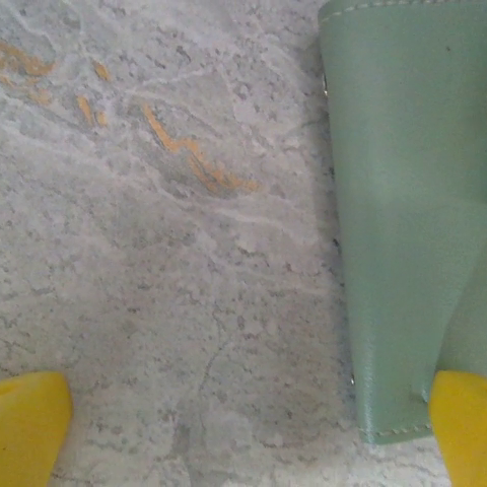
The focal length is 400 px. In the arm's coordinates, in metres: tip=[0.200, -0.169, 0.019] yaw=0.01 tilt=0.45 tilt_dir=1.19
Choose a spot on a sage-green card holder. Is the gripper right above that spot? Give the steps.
Sage-green card holder: pixel (435, 81)
Going straight down, the gripper lands at: (241, 381)
Gap right in the picture ≈ 0.039 m
Gap up in the picture ≈ 0.070 m
Picture right, in the arm's axes = (cos(yaw), sin(yaw)) = (cos(0.01), sin(0.01)) = (1.000, 0.010)
Picture up, in the arm's axes = (-sin(yaw), cos(yaw)) = (-0.010, 1.000)
Move = gap right × picture right + gap up × picture up = 0.039 × (1.000, 0.010) + 0.070 × (-0.010, 1.000) = (0.038, 0.070) m
Target = tip + move = (0.200, -0.169) + (0.038, 0.070) = (0.238, -0.099) m
Length of the move = √(0.038² + 0.070²) = 0.080 m
Lined up (within 0.02 m)? 0.080 ≥ 0.02, so no
